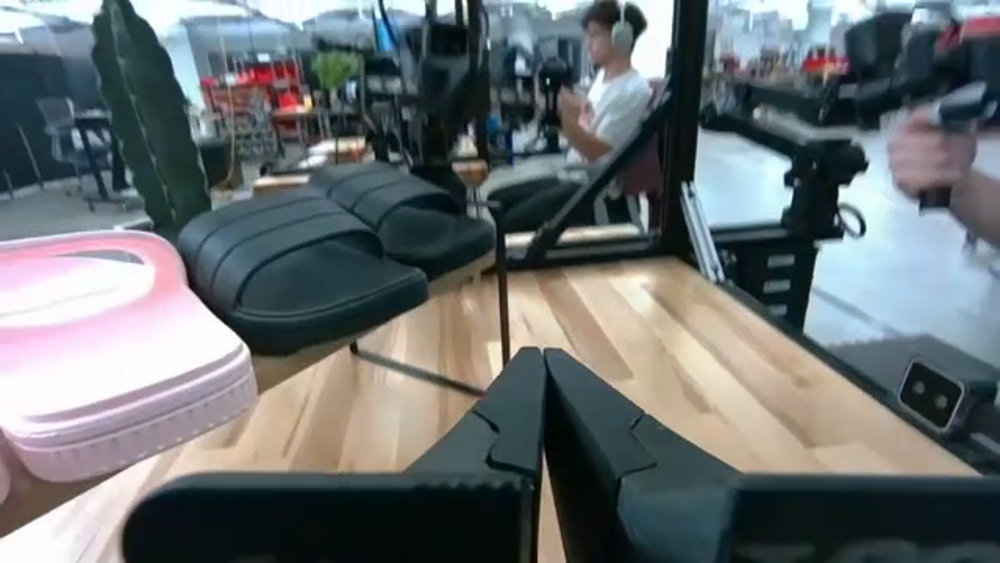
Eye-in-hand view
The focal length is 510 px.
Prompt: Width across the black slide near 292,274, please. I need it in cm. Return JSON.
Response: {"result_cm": 9.7}

